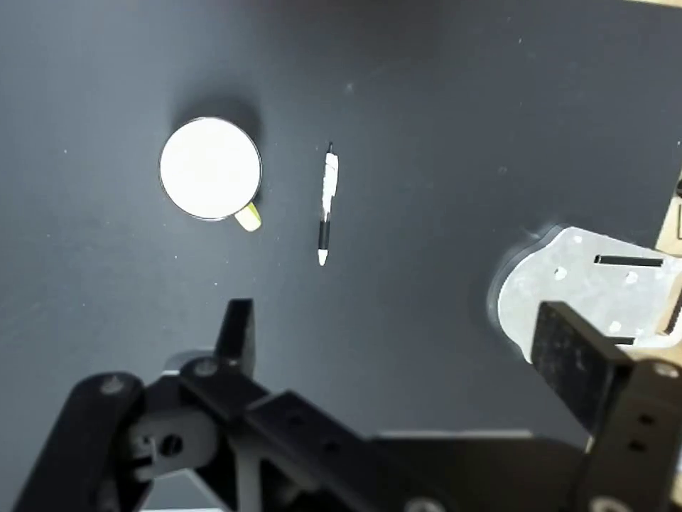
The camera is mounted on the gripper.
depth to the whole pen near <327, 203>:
599 mm
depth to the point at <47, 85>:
500 mm
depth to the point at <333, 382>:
686 mm
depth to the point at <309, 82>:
551 mm
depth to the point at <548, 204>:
659 mm
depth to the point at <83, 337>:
593 mm
